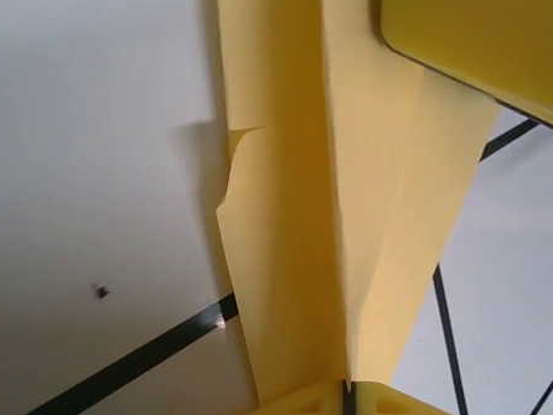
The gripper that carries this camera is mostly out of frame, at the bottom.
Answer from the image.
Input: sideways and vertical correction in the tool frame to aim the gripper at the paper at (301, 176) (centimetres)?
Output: 0.9 cm to the left / 4.2 cm up.
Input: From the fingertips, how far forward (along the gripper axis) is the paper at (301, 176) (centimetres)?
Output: 1.2 cm.
